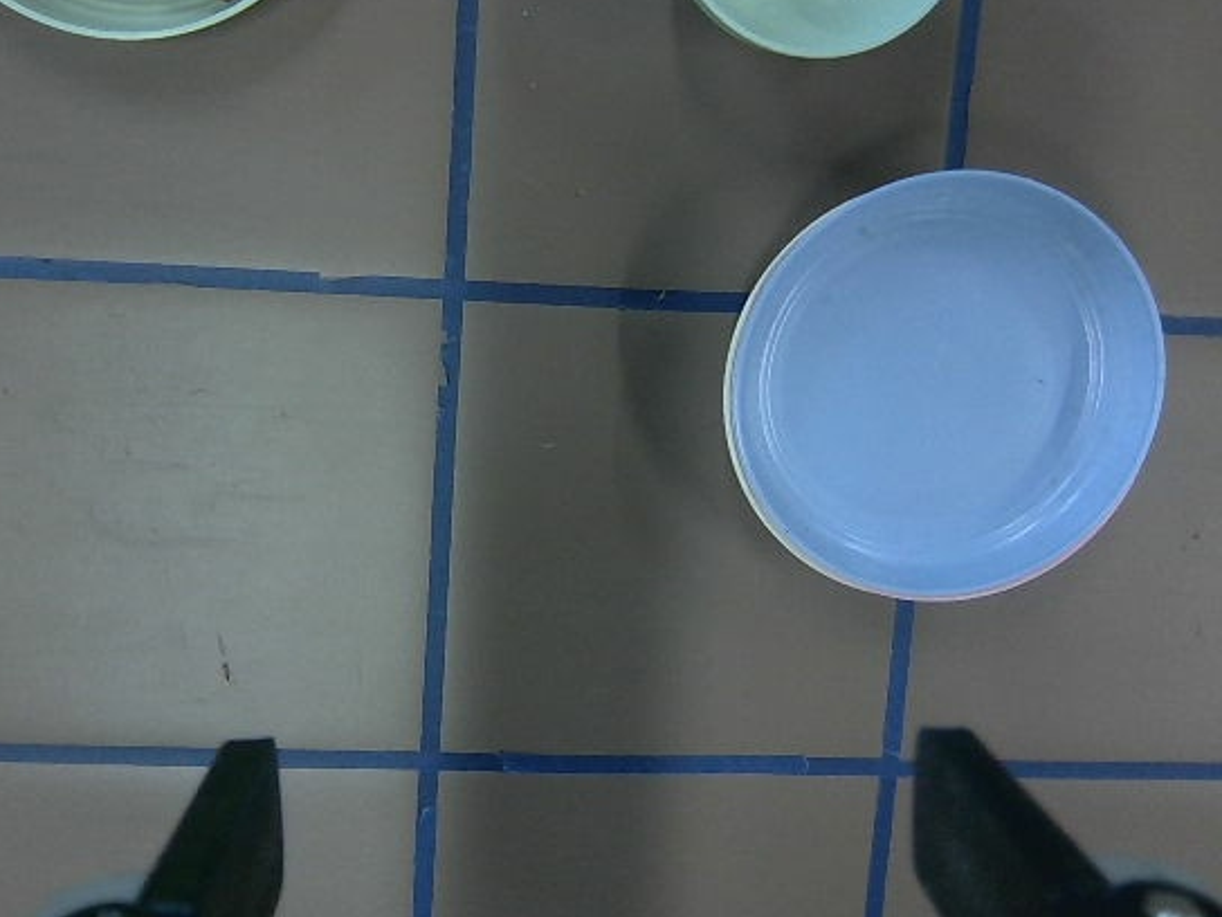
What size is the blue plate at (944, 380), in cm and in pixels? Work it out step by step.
Actual size ≈ 20.9 cm
Edges: (726, 385), (1162, 385)
Size in pixels = 1162 − 726 = 436 px
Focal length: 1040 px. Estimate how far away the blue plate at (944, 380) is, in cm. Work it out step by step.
Distance from the camera = focal length × actual size ÷ size in pixels = 1040 × 20.9 ÷ 436 = 49.9 cm
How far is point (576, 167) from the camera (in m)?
0.505
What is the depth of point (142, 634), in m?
0.519
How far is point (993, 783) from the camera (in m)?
0.127
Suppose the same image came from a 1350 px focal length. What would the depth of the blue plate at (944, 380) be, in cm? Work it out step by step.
Distance from the camera = focal length × actual size ÷ size in pixels = 1350 × 20.9 ÷ 436 = 64.7 cm
